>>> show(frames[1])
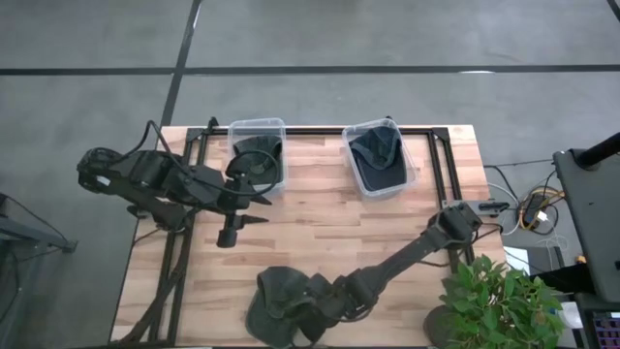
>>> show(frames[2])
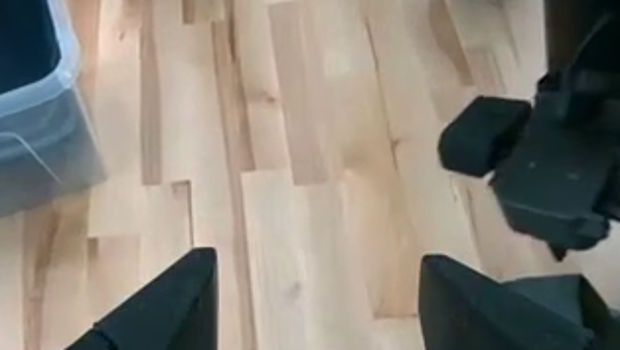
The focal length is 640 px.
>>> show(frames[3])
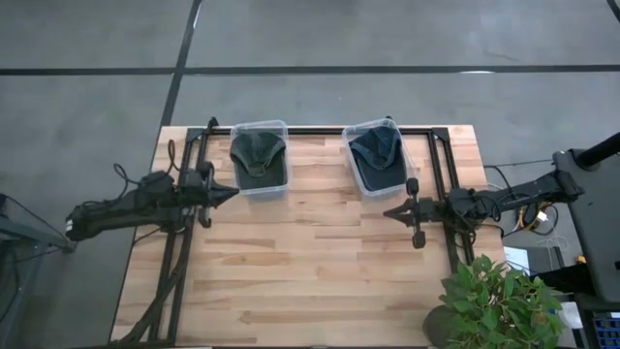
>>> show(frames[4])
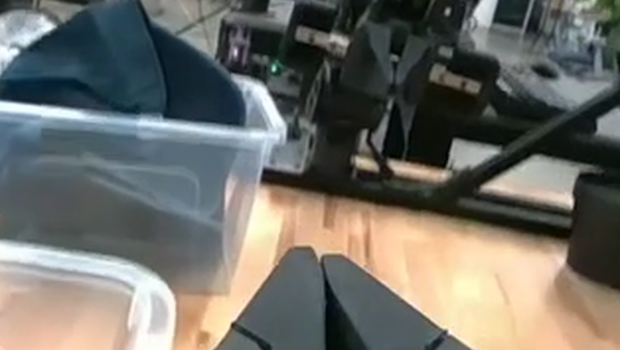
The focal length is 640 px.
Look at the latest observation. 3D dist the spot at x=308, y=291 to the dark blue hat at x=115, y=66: 496 mm.
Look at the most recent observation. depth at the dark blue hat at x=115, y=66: 542 mm.
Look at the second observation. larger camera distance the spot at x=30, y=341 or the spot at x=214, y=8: The spot at x=214, y=8.
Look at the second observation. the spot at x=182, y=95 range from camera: 613 mm.
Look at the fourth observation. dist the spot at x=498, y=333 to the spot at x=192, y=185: 300 mm.
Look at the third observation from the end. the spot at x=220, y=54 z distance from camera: 642 mm.
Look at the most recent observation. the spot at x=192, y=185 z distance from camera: 519 mm.
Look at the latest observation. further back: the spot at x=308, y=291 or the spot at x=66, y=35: The spot at x=66, y=35.
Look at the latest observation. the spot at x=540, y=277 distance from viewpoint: 696 mm.
